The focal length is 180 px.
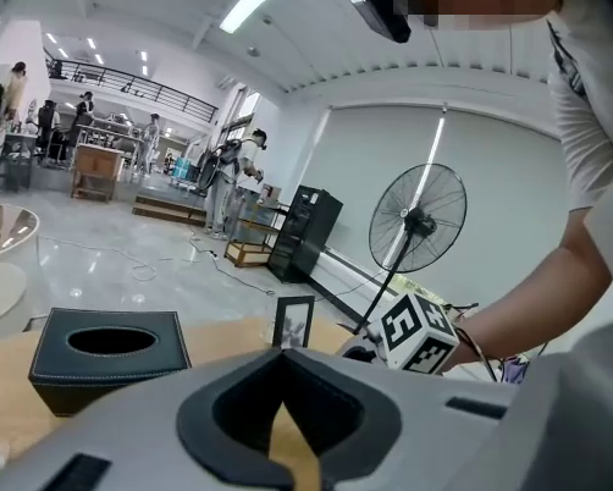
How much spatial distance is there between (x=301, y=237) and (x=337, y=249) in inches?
25.44

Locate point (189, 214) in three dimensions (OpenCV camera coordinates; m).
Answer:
(-1.884, -0.535, 2.630)

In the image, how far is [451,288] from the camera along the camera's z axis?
4.821 feet

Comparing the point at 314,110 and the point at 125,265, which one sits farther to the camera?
the point at 314,110

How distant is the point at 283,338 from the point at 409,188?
1306mm

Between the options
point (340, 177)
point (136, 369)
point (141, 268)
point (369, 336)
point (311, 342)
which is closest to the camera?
point (136, 369)

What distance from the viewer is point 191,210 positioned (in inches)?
107.01

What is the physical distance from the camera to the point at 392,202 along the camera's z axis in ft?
4.19

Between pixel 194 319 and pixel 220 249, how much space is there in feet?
4.27

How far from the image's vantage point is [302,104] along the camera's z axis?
2.93m

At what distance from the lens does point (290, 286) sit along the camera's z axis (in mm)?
1979

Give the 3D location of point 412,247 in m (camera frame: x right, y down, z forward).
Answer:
(0.745, 0.007, 1.236)

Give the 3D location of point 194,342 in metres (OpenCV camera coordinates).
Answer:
(-0.229, 0.204, 0.311)

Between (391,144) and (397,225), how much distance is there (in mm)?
1421

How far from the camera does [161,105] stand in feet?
11.48

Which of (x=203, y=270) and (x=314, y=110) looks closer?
(x=203, y=270)

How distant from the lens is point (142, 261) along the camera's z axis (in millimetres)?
1108

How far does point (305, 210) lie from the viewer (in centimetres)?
194.3

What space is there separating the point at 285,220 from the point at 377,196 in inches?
44.59

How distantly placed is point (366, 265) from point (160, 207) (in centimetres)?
309.0

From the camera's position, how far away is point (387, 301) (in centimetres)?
166.0

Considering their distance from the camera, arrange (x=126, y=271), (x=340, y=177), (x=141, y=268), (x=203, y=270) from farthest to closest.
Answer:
(x=340, y=177) → (x=203, y=270) → (x=141, y=268) → (x=126, y=271)

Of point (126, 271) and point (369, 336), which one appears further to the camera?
point (126, 271)
